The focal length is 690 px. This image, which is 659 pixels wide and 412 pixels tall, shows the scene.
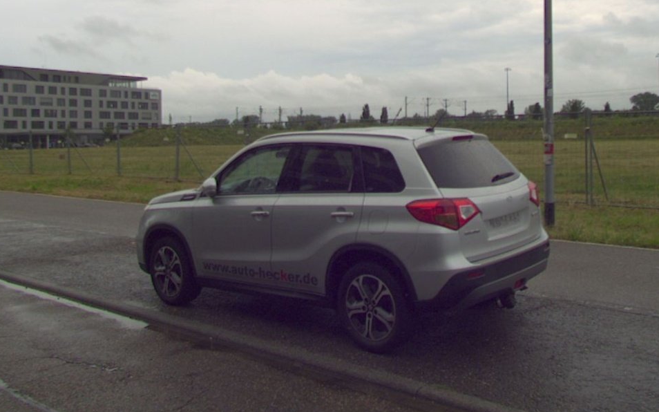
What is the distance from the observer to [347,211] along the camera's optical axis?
5.14 m

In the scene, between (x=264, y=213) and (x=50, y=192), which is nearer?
(x=264, y=213)

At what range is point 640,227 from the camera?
29.9 feet

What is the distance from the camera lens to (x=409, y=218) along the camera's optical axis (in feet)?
15.8

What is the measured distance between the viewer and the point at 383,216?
4.96 meters

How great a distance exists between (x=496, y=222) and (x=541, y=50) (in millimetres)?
5691

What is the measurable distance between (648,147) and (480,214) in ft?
170

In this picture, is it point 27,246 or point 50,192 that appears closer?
point 27,246

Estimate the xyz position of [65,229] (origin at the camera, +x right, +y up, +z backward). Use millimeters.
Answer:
(-4532, -371, -12136)

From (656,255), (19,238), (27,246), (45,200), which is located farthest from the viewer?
(45,200)

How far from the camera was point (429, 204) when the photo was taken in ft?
15.6

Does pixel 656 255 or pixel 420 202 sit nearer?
pixel 420 202

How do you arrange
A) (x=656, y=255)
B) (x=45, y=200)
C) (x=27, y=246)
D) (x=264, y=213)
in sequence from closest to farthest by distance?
(x=264, y=213) < (x=656, y=255) < (x=27, y=246) < (x=45, y=200)

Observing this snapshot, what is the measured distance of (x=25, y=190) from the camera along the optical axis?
19973 millimetres

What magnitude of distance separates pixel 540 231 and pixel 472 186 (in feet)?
2.79

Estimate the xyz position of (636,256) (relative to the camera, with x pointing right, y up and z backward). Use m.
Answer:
(3.50, -0.54, -7.82)

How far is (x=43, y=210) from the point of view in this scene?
15.0 m

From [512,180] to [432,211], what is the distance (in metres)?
0.81

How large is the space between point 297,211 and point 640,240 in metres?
5.34

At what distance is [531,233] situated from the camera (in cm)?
541

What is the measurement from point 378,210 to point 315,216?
591 millimetres

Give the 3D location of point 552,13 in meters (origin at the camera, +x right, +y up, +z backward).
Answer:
(3.32, 2.76, -9.89)

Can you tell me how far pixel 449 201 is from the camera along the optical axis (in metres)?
4.80
